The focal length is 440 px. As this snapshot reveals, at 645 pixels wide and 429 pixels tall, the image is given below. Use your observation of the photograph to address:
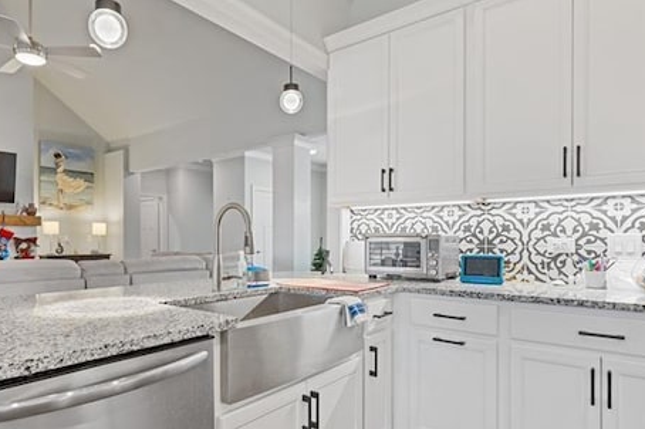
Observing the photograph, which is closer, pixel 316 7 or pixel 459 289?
pixel 459 289

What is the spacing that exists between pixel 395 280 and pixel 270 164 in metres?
5.04

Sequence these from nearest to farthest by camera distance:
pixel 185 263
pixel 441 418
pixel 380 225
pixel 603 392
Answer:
pixel 603 392, pixel 441 418, pixel 380 225, pixel 185 263

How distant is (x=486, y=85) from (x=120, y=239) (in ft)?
24.7

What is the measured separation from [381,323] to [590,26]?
1864 millimetres

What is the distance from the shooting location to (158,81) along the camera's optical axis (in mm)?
6675

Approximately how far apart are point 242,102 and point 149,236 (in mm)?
4273

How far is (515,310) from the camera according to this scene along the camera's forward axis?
2.15 metres

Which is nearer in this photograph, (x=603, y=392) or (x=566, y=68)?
(x=603, y=392)

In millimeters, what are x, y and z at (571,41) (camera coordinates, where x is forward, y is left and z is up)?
(2496, -1287, 893)

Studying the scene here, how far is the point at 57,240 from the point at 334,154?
6.98 meters

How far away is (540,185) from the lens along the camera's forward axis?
2.55m

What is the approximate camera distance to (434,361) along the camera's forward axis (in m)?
2.35

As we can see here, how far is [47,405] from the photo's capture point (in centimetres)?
84

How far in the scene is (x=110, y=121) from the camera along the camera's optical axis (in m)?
8.14

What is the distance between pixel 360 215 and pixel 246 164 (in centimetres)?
383

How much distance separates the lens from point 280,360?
1.52 m

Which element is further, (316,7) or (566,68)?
(316,7)

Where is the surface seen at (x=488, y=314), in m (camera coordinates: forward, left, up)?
(2.21, -0.80, -0.50)

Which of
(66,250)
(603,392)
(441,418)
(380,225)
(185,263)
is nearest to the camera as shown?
(603,392)

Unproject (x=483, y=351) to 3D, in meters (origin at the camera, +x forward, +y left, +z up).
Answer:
(2.20, -0.79, -0.68)

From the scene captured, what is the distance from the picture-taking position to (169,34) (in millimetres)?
5682

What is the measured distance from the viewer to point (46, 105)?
796 cm
